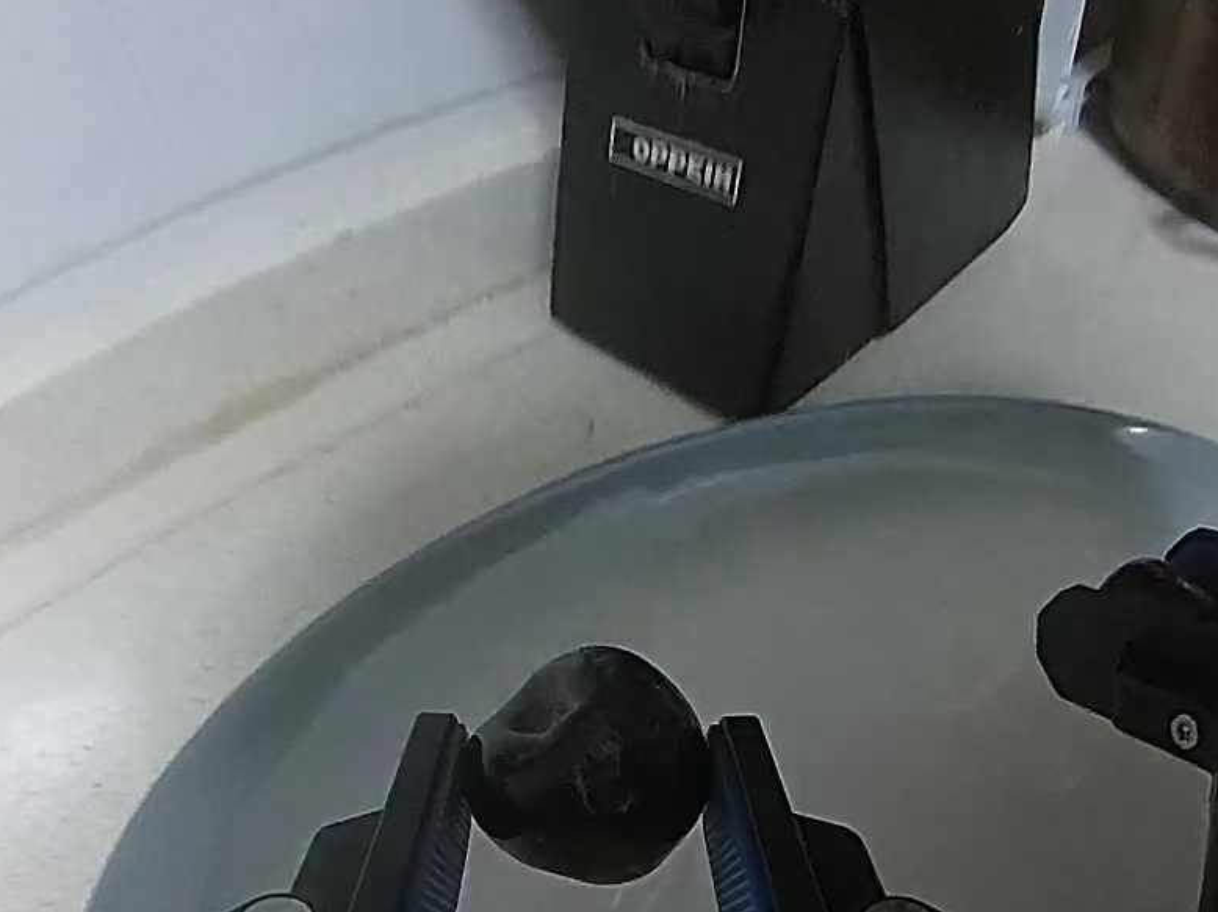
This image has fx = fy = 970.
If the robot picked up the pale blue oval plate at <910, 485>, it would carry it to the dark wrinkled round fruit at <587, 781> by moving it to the left in the frame.
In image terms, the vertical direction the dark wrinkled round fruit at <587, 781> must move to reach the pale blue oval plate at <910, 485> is up.
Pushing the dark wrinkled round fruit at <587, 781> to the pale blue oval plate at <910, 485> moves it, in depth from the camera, farther
